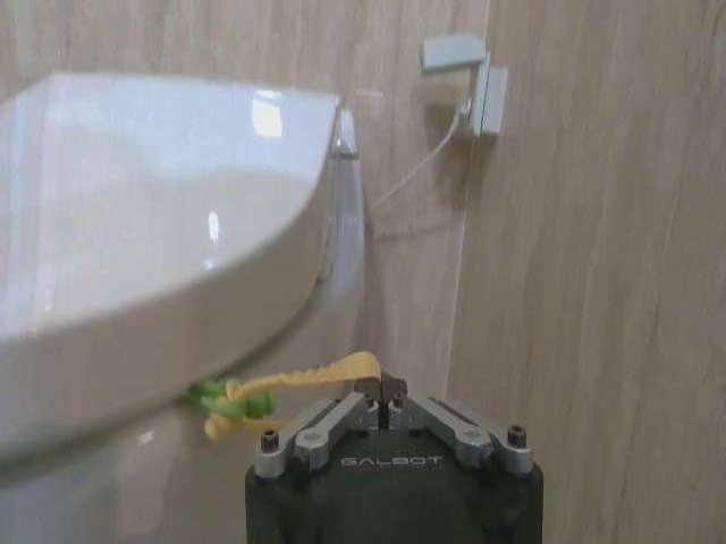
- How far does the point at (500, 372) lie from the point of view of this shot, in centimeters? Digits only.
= 60.5
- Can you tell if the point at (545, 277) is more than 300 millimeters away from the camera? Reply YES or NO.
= YES.
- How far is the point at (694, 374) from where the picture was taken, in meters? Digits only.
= 0.279
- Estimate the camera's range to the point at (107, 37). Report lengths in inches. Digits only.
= 26.4
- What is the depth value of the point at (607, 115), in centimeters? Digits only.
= 40.7
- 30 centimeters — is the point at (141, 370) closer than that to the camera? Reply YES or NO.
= YES.
